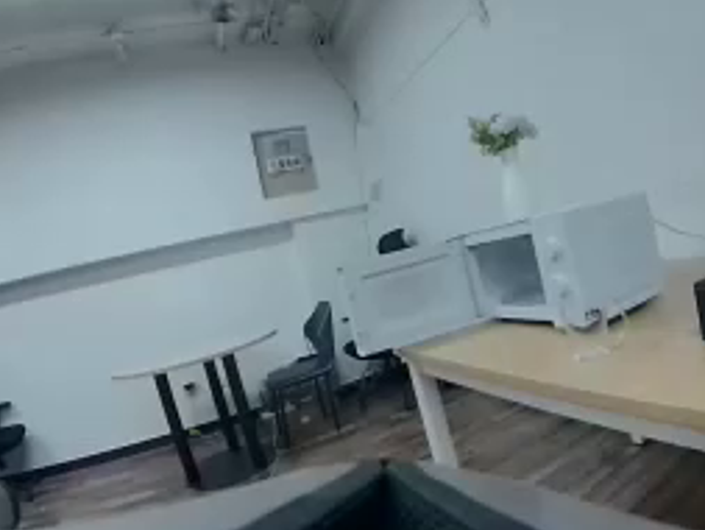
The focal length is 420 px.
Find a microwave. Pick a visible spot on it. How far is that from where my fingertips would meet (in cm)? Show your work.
Where the fingertips would meet: at (359, 455), depth ≈ 10.7 cm
Microwave: at (586, 263), depth ≈ 79.4 cm
Forward = object depth - fingertip depth = 79.4 - 10.7 = 68.7 cm
Right of the fingertips ≈ 40.8 cm
Down from the fingertips ≈ -4.1 cm
Distance = √(forward² + right² + down²) = √(68.7² + 40.8² + (-4.1)²) = 80.0 cm
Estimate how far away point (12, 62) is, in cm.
247.2
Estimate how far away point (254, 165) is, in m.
3.277
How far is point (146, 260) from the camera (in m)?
2.894
